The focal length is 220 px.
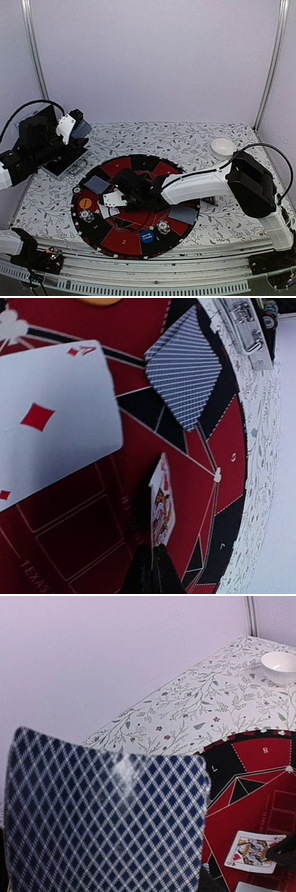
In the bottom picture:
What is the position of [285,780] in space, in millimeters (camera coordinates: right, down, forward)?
(253, 67, 339)

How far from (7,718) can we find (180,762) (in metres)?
0.51

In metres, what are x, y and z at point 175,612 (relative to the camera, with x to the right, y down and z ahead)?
(0.088, -0.384, 0.551)

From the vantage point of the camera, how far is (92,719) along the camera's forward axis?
57.2 centimetres

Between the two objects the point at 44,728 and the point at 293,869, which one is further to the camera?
the point at 44,728

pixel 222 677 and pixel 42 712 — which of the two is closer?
pixel 42 712

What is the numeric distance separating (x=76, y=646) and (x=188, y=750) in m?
0.35

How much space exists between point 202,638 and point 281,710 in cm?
36.9

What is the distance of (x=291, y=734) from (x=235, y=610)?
569mm

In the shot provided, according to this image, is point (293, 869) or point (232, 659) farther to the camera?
point (232, 659)

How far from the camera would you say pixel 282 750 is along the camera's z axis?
1.245 ft

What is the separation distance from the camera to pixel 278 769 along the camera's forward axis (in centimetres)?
35.7

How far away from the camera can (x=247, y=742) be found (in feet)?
1.39

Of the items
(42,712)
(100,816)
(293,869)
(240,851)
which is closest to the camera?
(100,816)

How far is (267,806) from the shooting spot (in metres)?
0.32

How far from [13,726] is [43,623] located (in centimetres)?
25.5

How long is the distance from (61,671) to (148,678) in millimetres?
258

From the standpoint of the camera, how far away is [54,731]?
52.1 centimetres

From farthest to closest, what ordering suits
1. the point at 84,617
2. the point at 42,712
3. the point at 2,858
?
the point at 42,712 > the point at 84,617 > the point at 2,858

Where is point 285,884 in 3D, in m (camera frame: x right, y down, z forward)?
(0.207, 0.204, 0.227)

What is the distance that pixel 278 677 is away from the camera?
1.526 feet

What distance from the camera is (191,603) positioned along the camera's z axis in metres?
0.56

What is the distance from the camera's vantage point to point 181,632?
0.60 metres
